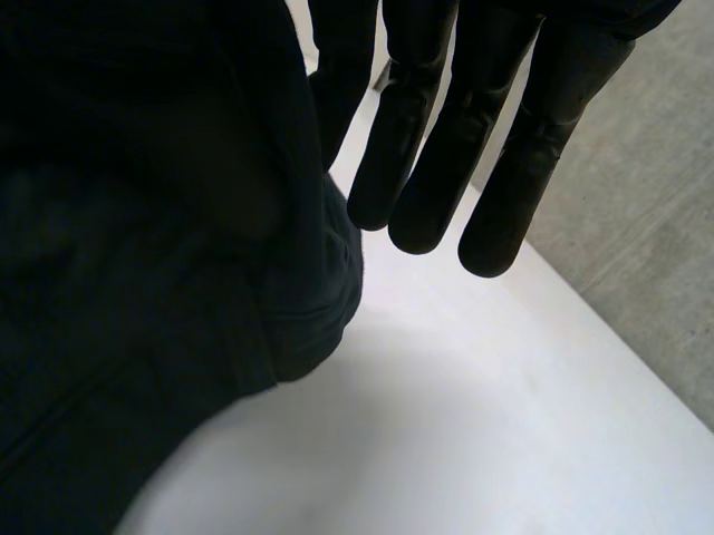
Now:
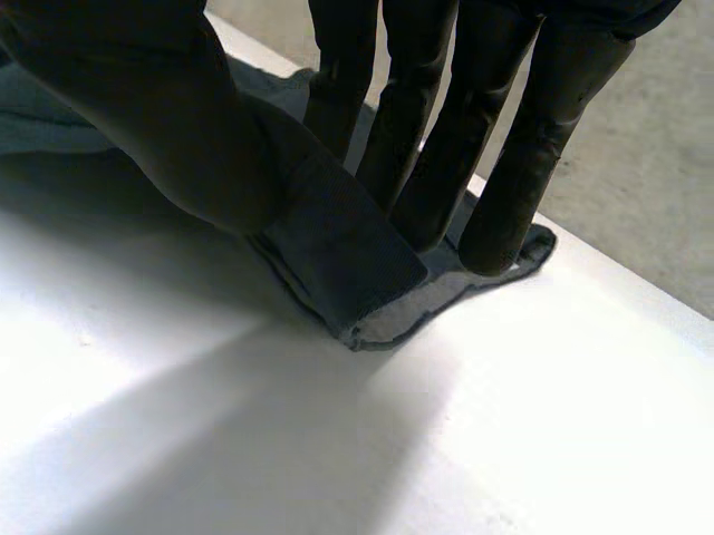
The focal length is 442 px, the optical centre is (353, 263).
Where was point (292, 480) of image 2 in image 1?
out of view
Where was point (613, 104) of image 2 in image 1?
out of view
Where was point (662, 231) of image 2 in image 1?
out of view
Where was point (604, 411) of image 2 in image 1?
out of view
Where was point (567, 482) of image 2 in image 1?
out of view
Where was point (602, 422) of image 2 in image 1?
out of view
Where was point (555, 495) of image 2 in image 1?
out of view
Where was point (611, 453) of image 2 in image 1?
out of view
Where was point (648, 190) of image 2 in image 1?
out of view
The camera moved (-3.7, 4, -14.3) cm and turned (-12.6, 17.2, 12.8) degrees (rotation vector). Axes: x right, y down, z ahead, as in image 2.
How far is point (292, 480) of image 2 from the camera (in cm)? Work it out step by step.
Match in image 1: out of view, so can't triangulate
Depth by eye ≈ 18.5 cm
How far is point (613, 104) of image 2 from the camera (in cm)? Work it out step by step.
Match in image 1: out of view, so can't triangulate
Depth by eye ≈ 57.7 cm
